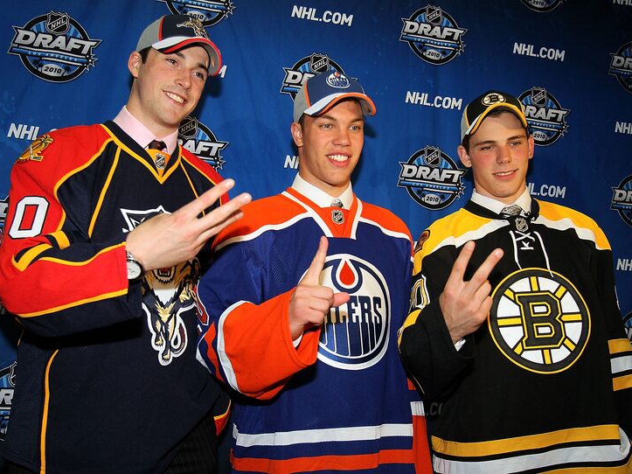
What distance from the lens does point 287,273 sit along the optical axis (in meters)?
1.70

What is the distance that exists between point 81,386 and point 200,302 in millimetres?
397

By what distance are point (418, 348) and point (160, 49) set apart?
125 cm

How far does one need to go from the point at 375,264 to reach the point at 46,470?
3.66 feet

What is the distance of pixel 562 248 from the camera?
1.87 metres

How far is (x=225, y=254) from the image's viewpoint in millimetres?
1689

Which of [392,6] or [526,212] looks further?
[392,6]

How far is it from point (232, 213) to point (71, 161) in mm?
583

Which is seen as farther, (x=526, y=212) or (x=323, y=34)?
(x=323, y=34)

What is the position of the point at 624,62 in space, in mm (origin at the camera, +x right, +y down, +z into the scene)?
(1620, -916, 2791)

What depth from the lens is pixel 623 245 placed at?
2722 millimetres

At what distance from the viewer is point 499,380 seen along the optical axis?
5.59 feet

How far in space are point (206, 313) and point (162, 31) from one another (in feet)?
3.05

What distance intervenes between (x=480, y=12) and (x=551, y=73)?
48 cm

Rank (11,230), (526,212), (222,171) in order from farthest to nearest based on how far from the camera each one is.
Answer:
(222,171), (526,212), (11,230)

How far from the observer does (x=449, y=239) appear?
1869mm

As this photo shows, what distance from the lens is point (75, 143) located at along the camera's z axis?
5.09ft

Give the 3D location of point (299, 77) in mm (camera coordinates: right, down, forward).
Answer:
(-75, -713, 2359)

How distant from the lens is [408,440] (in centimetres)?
171

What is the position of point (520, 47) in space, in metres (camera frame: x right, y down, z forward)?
(1.03, -0.95, 2.67)

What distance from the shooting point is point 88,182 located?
150 cm

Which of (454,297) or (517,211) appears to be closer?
(454,297)

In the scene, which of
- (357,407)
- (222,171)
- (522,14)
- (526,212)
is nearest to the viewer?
(357,407)
